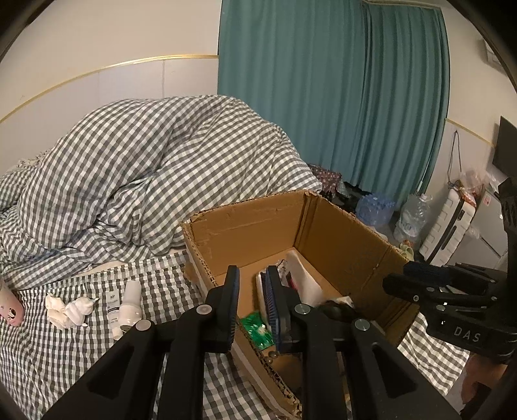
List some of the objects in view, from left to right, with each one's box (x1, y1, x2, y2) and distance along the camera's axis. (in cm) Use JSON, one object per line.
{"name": "checkered quilt", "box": [0, 96, 321, 290], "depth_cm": 32.2}
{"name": "white tube", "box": [107, 287, 123, 341], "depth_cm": 29.1}
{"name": "white tube", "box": [118, 280, 142, 332], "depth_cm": 25.6}
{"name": "brown cardboard box", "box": [183, 191, 417, 418], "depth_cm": 30.5}
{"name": "green plastic packet", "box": [240, 311, 274, 350], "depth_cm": 24.9}
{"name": "clear plastic bottle", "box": [394, 194, 431, 249], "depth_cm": 121.0}

